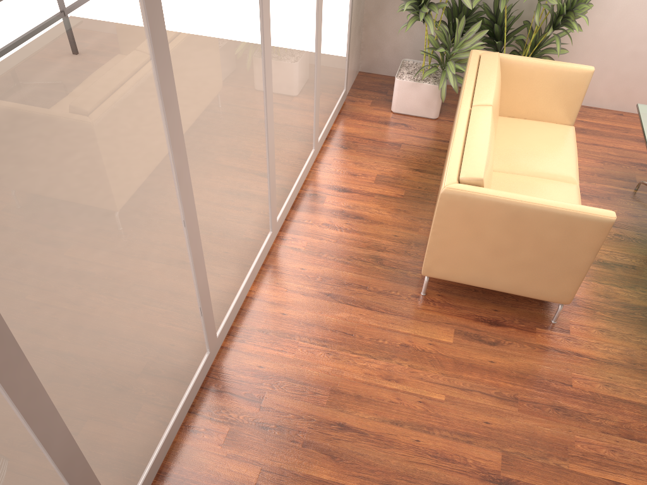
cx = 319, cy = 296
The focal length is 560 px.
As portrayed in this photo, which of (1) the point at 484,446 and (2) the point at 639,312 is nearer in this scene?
(1) the point at 484,446

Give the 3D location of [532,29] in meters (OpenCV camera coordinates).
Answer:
(1.74, -2.18, 4.56)

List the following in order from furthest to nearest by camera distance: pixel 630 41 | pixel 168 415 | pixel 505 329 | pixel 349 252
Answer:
pixel 630 41, pixel 349 252, pixel 505 329, pixel 168 415

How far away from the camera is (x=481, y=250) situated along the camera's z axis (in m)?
3.06

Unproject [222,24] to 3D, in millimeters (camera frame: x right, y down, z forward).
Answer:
(-391, -1093, 2242)

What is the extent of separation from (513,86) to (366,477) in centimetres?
302

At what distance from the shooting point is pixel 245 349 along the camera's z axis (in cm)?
311

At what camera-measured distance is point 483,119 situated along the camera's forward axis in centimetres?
327

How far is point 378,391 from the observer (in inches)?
116

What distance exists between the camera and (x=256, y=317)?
327 centimetres

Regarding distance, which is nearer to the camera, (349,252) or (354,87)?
(349,252)

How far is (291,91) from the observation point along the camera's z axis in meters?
3.38

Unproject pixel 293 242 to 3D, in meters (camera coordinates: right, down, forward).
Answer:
(-0.17, -0.36, 3.73)

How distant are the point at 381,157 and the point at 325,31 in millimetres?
1051

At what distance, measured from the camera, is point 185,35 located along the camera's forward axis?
1.97 m

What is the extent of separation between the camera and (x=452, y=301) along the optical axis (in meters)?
3.41

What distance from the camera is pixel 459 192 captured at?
286cm

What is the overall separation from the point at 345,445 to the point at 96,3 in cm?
208

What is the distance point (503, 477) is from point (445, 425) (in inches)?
14.1

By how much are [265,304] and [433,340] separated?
1005 millimetres

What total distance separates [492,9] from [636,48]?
1.25 meters

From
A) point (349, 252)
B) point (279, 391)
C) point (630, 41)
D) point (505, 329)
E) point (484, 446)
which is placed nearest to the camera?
point (484, 446)
